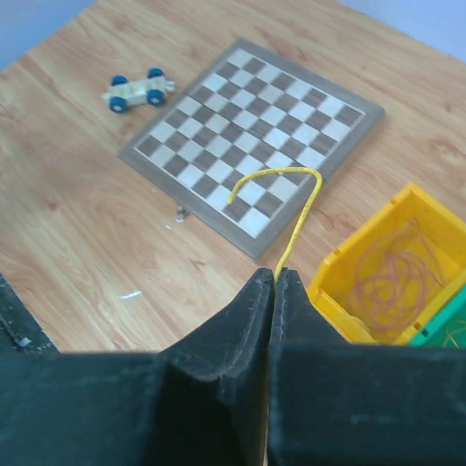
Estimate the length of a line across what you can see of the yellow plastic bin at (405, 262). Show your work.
Physical size: about 11.7 cm
Edge pixels: (357, 231), (438, 309)
Apparent size = sqrt((438 - 357)^2 + (309 - 231)^2) = 112 px
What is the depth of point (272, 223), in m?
0.542
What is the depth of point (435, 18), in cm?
62.4
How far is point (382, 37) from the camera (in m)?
0.687
